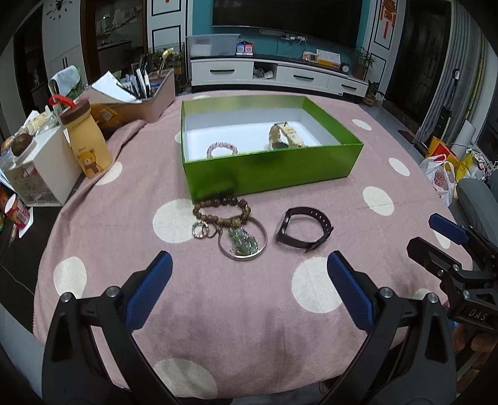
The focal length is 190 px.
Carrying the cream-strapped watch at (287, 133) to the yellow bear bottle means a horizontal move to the left in the frame.
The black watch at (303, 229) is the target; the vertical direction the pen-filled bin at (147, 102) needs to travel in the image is down.
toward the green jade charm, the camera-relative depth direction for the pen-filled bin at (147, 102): closer
